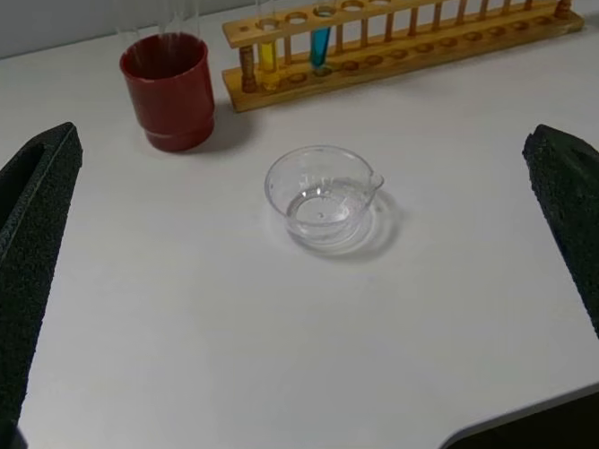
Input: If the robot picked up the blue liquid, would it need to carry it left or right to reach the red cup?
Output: left
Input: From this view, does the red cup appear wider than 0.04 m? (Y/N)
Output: Y
